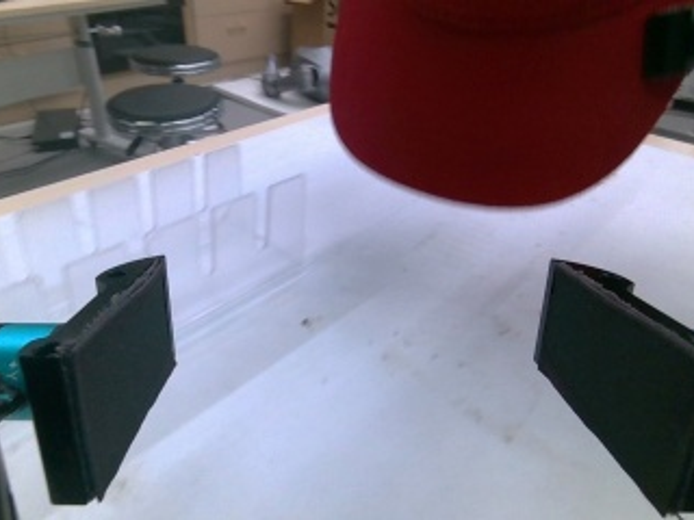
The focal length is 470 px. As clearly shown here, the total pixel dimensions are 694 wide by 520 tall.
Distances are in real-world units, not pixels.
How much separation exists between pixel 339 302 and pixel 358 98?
12.1 cm

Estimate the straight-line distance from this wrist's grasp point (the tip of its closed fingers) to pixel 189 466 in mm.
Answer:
136

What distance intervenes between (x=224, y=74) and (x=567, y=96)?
3.012 meters

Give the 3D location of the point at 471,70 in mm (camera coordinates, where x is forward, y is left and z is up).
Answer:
(214, -55, 84)

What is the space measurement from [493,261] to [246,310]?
0.180m

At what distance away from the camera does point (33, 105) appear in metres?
2.071

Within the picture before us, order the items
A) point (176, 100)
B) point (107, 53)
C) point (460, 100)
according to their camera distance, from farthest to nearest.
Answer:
point (107, 53), point (176, 100), point (460, 100)

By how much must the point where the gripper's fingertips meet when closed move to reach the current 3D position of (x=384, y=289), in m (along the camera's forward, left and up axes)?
(0.195, -0.024, -0.012)

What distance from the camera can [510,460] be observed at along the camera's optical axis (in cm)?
21.6

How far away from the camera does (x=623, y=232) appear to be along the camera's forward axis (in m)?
0.392

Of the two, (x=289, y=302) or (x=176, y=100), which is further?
(x=176, y=100)

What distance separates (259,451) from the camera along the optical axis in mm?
207

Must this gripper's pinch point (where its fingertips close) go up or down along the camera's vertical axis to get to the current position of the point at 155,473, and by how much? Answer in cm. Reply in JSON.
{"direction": "down", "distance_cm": 8.3}

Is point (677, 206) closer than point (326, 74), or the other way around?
point (677, 206)

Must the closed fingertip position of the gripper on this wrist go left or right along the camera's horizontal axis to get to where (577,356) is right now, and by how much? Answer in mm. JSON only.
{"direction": "right", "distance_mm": 42}

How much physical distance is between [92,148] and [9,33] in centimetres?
65.7

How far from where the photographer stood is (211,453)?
0.204 m

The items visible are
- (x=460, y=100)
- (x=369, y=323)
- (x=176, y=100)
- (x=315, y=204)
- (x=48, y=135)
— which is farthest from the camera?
(x=48, y=135)

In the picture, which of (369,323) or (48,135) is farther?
(48,135)

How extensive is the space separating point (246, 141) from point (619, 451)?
47.0cm

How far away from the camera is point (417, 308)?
0.296 meters

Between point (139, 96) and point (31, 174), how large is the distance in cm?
75.7

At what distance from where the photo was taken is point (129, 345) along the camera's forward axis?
7.7 centimetres

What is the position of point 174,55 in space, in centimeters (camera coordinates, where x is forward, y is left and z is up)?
(163.6, 61.9, 73.5)

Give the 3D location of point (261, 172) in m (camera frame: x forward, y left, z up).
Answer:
(0.440, 0.082, 0.083)

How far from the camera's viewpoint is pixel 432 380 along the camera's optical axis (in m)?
0.250

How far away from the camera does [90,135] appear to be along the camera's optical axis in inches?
75.04
